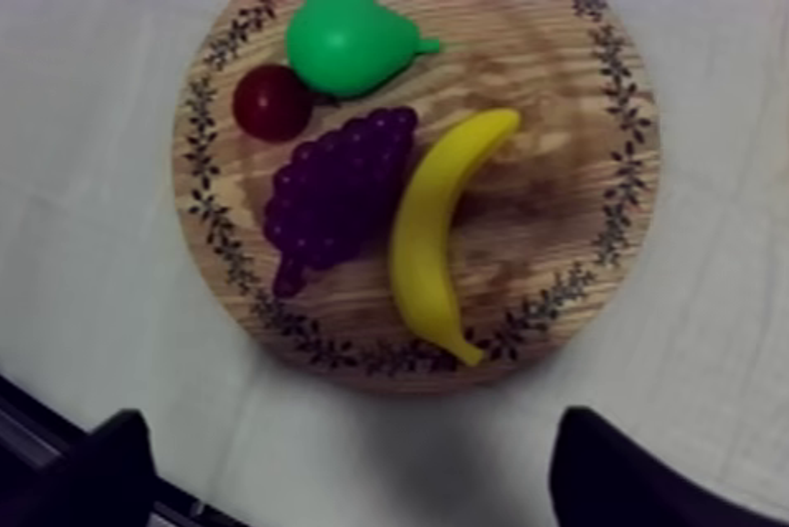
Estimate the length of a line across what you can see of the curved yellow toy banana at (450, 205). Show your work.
Actual size ≈ 12.8 cm
Edge pixels: (429, 341), (464, 119)
Size in the image = √((464 − 429)² + (341 − 119)²) = 225 px
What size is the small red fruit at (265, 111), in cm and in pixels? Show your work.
Actual size ≈ 4.5 cm
Edge pixels: (245, 133), (296, 78)
Size in the image = √((296 − 245)² + (133 − 78)²) = 75 px
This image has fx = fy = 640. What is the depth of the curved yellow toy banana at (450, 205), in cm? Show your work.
Distance = focal length × actual size ÷ size in the image = 640 × 12.8 ÷ 225 = 36.4 cm
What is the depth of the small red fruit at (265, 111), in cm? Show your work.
Distance = focal length × actual size ÷ size in the image = 640 × 4.5 ÷ 75 = 38.4 cm
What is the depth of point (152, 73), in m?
0.416
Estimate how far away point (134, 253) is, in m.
0.421
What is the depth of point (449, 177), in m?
0.348
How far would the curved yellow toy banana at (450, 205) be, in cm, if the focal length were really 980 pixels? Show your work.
Distance = focal length × actual size ÷ size in the image = 980 × 12.8 ÷ 225 = 55.8 cm
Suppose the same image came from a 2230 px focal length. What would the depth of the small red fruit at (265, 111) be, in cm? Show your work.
Distance = focal length × actual size ÷ size in the image = 2230 × 4.5 ÷ 75 = 133.8 cm
